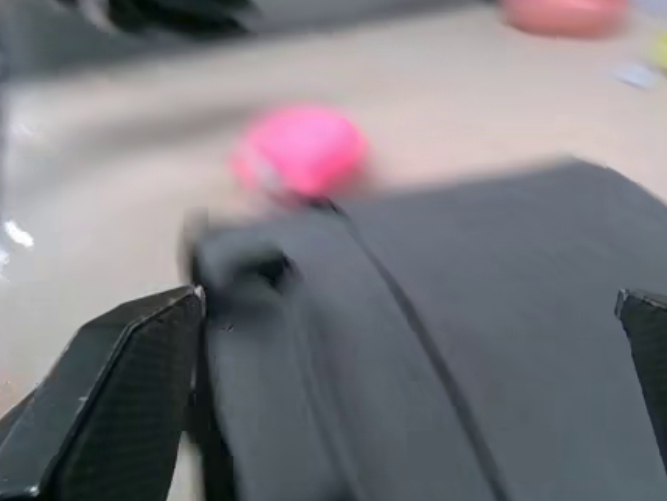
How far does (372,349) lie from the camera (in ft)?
0.850

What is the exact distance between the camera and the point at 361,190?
0.423 metres

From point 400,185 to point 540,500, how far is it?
0.267m

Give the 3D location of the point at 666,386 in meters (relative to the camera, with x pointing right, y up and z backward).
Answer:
(0.049, -0.020, -0.087)

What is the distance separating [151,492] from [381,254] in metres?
0.247

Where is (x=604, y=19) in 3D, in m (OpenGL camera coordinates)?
(0.326, 0.278, -0.711)

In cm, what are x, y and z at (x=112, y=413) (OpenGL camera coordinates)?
(-2.4, -1.8, -6.8)

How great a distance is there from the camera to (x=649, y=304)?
9.4 centimetres

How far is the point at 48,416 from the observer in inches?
2.49

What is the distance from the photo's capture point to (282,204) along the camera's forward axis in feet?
1.371

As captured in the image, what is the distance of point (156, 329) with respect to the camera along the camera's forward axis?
83 mm

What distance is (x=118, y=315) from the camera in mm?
83

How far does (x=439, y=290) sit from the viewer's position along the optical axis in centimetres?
28.9

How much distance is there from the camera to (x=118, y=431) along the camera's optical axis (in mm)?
69
